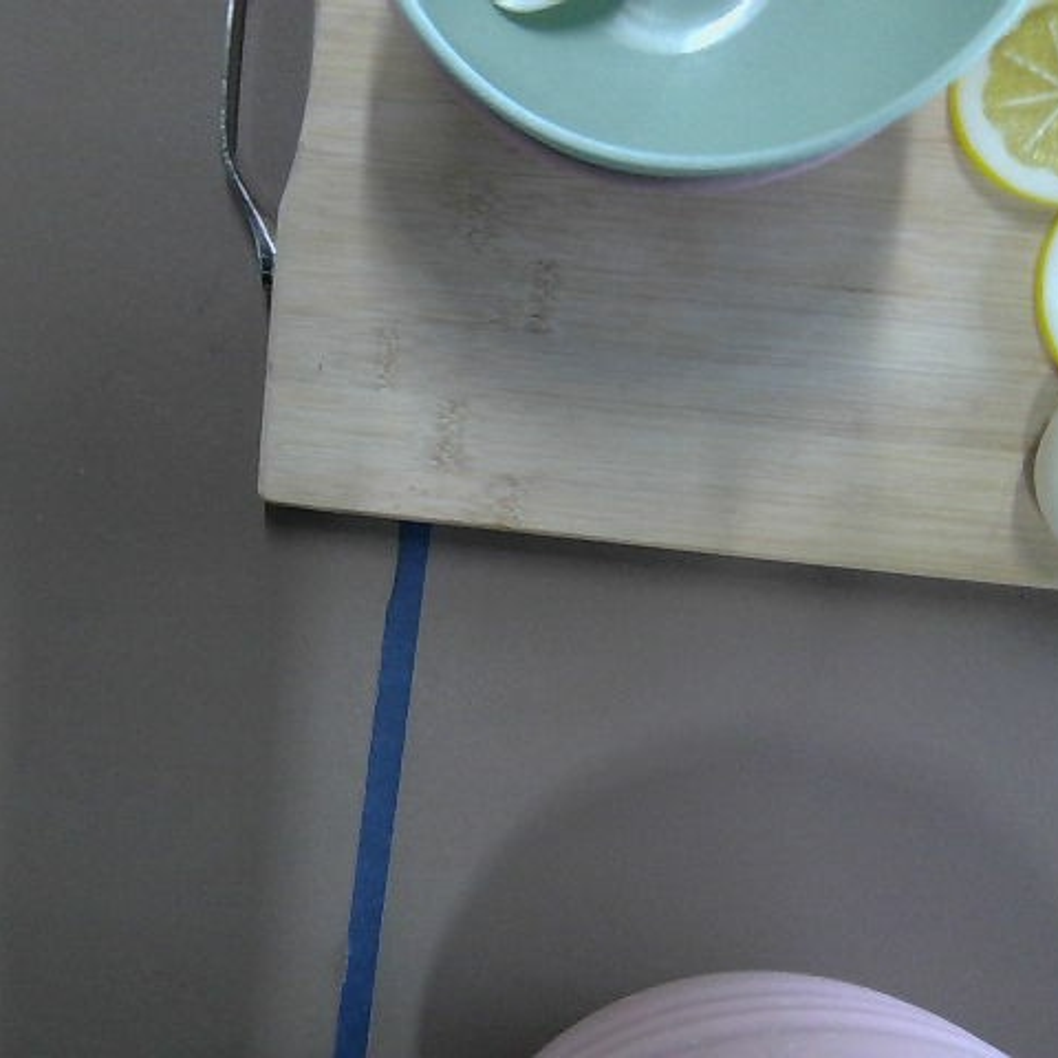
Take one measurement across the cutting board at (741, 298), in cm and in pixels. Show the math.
Actual size: about 19.9 cm
Edge pixels: (281, 247), (1034, 331)
Size in pixels = sqrt((1034 - 281)^2 + (331 - 247)^2) = 758 px
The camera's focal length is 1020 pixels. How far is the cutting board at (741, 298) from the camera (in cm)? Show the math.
Depth = focal length * actual size / size in pixels = 1020 * 19.9 / 758 = 26.8 cm
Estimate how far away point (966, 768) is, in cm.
29.5
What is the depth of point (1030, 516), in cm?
27.3
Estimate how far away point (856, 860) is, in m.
0.300
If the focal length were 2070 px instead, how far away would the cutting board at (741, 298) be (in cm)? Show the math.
Depth = focal length * actual size / size in pixels = 2070 * 19.9 / 758 = 54.3 cm
